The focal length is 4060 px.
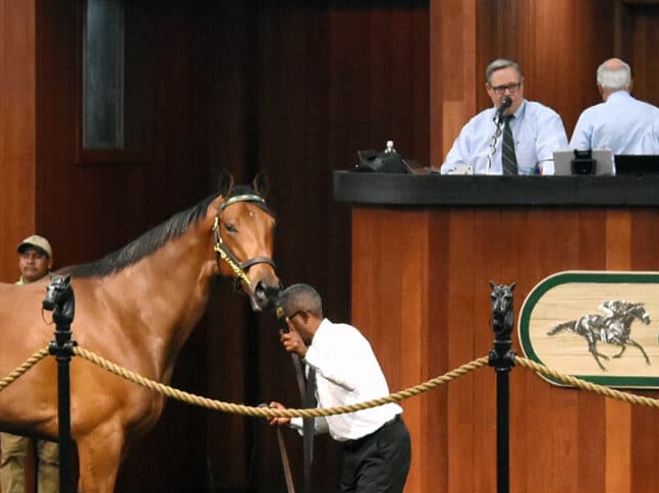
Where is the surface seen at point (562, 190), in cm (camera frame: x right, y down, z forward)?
(99, -24, 1724)

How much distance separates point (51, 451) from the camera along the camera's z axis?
19621 millimetres

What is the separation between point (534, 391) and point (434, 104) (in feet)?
11.3

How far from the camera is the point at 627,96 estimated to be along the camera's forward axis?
19.5 meters

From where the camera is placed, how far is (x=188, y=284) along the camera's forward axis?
16111 millimetres

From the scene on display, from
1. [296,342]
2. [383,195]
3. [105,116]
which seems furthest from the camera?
[105,116]

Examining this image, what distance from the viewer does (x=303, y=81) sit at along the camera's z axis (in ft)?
74.8

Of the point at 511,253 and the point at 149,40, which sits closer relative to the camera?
the point at 511,253

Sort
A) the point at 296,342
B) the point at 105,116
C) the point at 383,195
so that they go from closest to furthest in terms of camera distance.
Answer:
the point at 296,342
the point at 383,195
the point at 105,116

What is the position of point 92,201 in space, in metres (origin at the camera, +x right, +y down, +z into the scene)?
(-1.25, -0.24, 21.30)

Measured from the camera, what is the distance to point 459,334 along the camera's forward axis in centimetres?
1749

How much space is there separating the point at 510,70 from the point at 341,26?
4.14 metres

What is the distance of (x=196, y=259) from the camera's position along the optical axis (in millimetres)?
16126

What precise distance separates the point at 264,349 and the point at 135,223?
1358 millimetres

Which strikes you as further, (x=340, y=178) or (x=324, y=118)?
(x=324, y=118)

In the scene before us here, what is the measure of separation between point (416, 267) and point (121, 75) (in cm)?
452

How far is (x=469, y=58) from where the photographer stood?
66.4 feet

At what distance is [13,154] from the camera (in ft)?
66.9

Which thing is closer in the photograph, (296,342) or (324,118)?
(296,342)

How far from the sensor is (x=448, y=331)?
57.5 ft

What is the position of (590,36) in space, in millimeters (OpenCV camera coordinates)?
(1530, -1235, 23887)

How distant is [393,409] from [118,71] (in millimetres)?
7108

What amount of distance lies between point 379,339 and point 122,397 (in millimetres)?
2447
